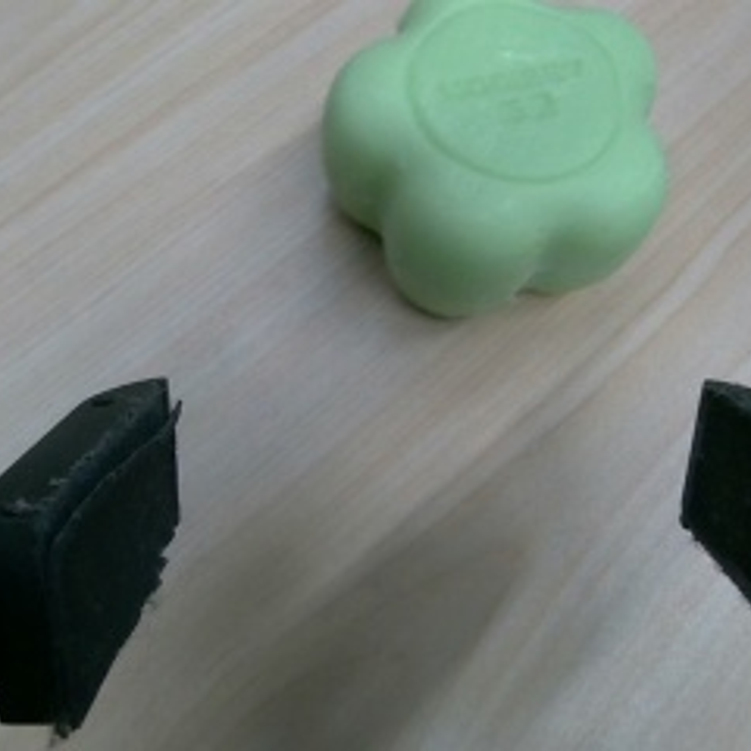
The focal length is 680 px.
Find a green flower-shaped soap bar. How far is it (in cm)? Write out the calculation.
Position in the image: (495, 151)
Endpoints: (326, 158), (661, 158)
Apparent span = 661 - 326 = 335 px
True span ≈ 5.9 cm
Depth = focal length · true span / apparent span = 680 · 5.9 / 335 = 12.0 cm
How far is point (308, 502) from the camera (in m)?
0.131
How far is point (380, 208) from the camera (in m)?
0.126
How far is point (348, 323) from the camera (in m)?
0.142
